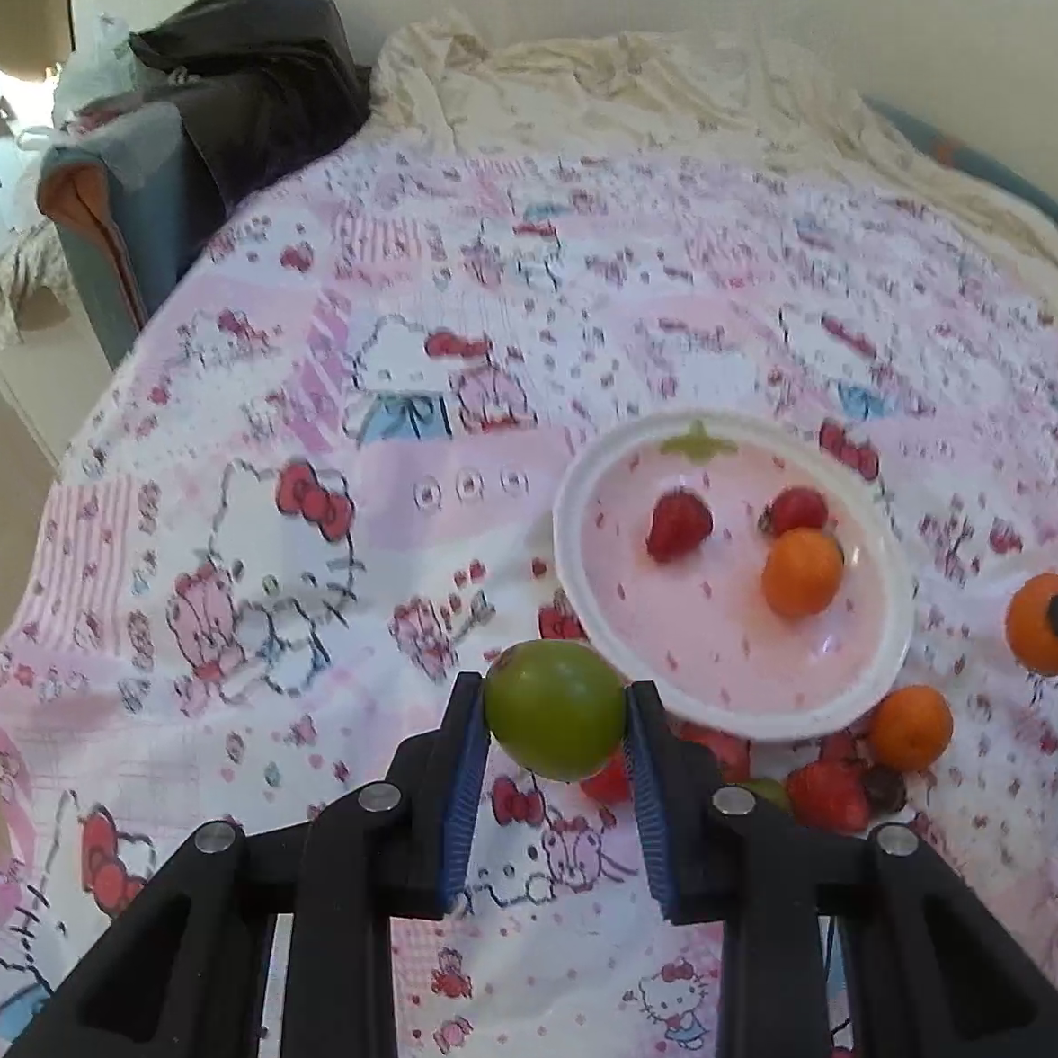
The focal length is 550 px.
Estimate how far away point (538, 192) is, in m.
0.525
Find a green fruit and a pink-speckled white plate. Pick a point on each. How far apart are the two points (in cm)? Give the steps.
Green fruit: at (555, 722), depth ~ 10.4 cm
Pink-speckled white plate: at (740, 722), depth ~ 21.0 cm
Gap across the image ~ 8.4 cm
Depth gap = 21.0 - 10.4 = 10.6 cm
Straight-line distance = sqrt(gap across the image**2 + depth gap**2) = sqrt(8.4**2 + 10.6**2) = 13.5 cm
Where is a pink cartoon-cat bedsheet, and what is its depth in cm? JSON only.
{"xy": [263, 554], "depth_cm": 23.4}
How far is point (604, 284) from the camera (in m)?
0.416
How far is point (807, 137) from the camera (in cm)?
88.7
